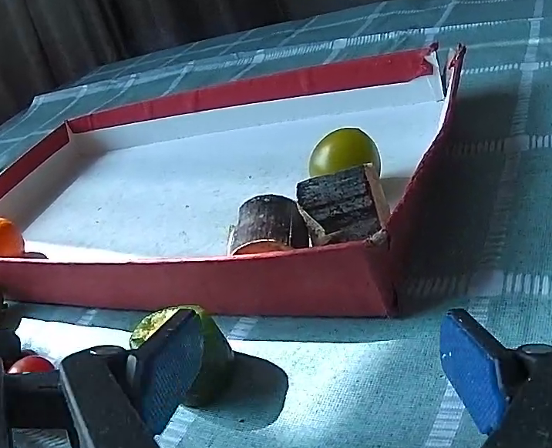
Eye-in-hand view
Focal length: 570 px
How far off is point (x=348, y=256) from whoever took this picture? 19.1 centimeters
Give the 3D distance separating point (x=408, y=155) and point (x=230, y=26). 113.6 centimeters
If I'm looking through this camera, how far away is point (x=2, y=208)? 39.8 centimeters
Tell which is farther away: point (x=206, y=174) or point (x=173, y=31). point (x=173, y=31)
